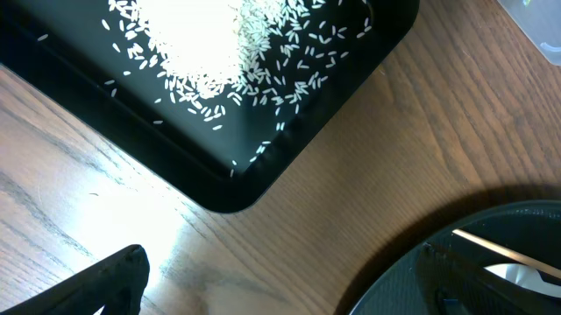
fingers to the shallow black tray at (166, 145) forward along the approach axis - 11.0cm
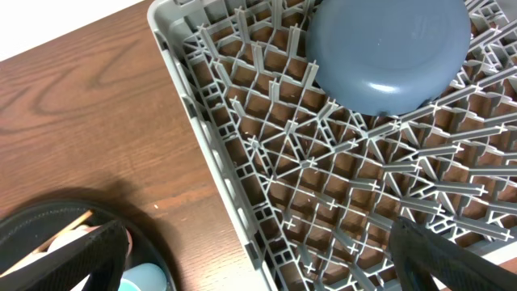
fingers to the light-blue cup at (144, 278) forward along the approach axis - 15.7cm
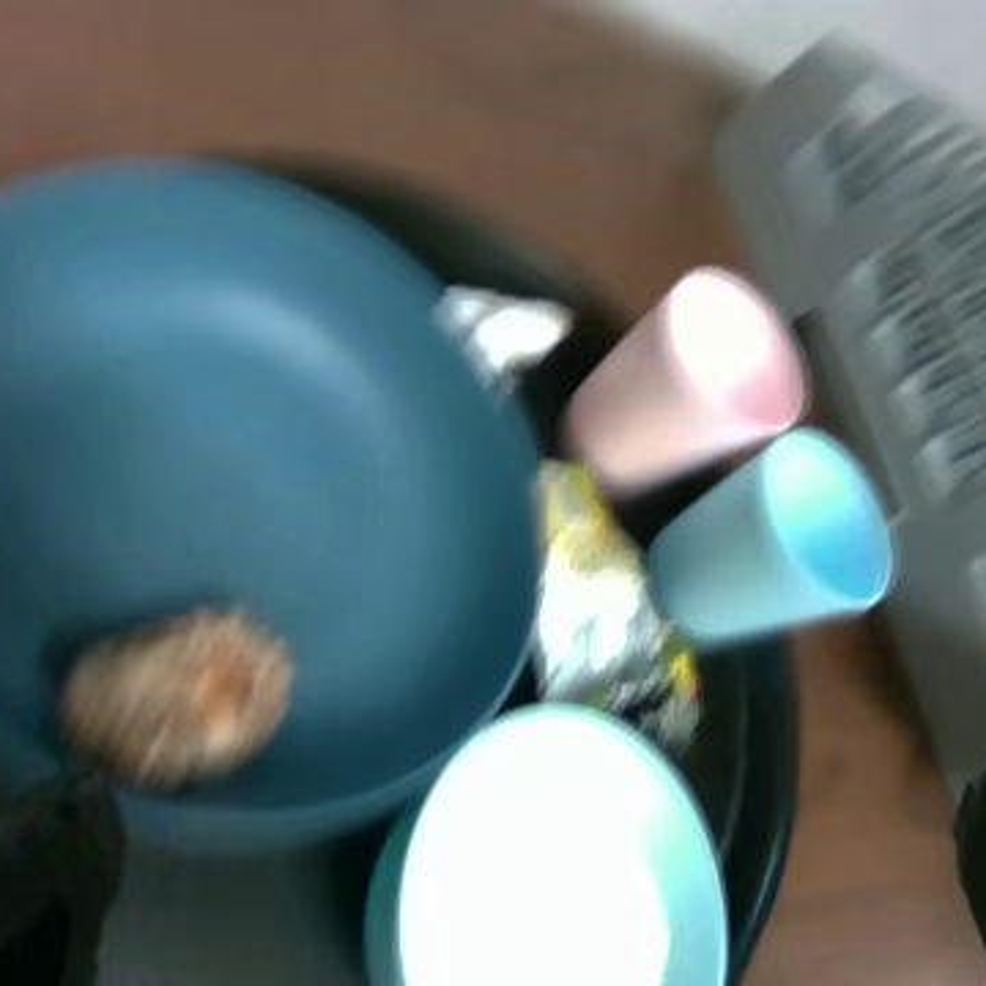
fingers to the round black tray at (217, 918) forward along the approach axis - 9.7cm
